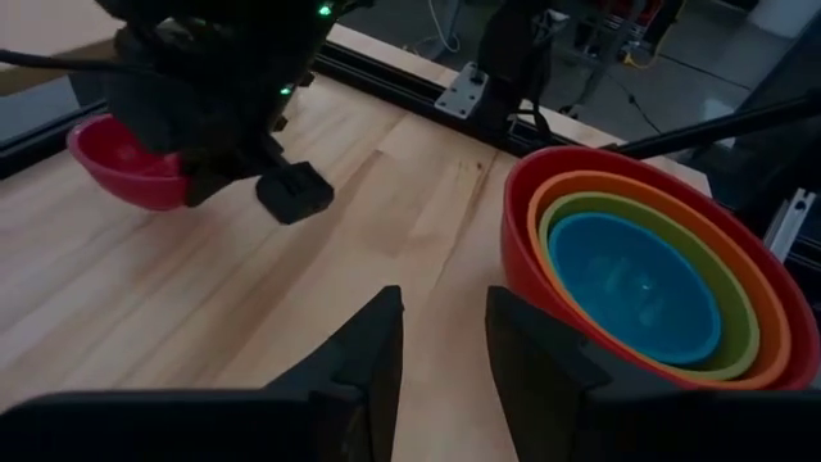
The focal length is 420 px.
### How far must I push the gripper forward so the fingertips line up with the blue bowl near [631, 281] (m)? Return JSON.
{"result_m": 0.262}

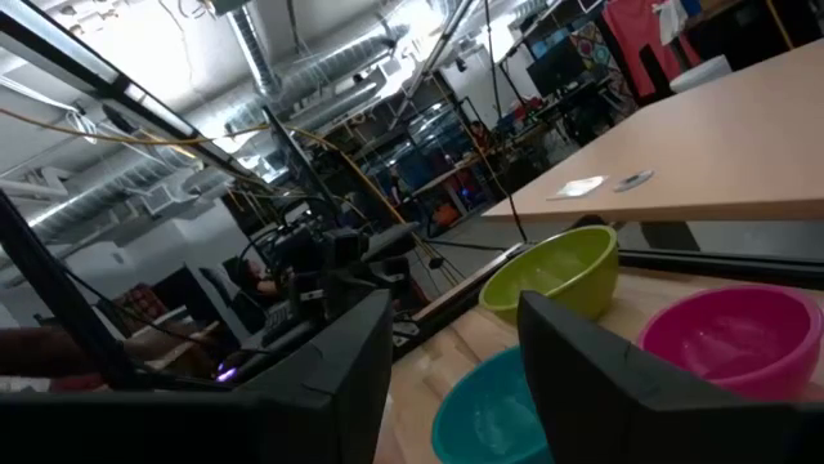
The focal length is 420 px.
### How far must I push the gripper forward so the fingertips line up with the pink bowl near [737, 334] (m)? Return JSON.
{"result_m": 0.180}

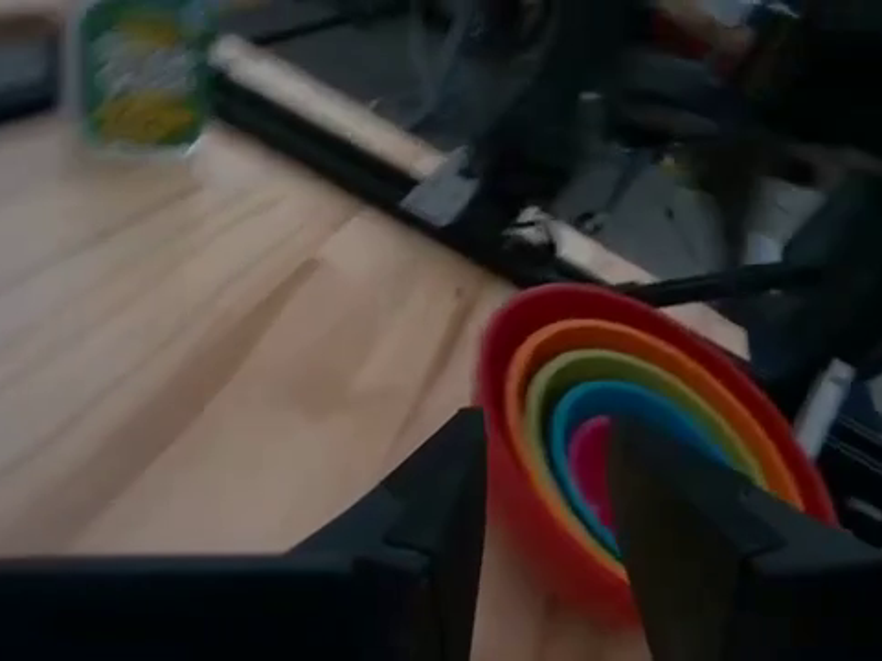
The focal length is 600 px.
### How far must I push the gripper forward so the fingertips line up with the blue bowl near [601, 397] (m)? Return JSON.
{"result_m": 0.294}

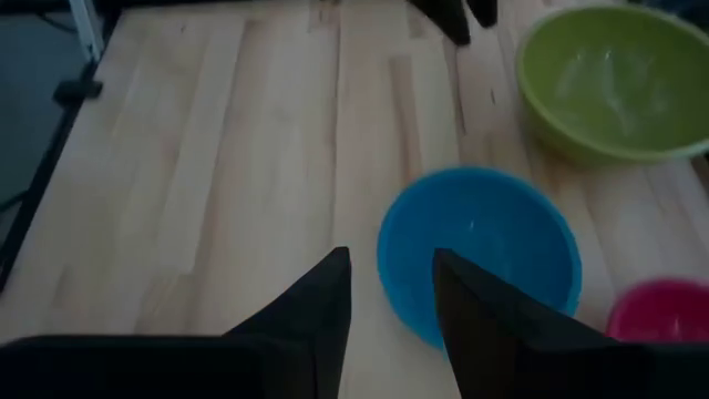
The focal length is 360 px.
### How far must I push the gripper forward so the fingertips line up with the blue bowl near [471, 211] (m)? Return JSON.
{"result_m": 0.209}

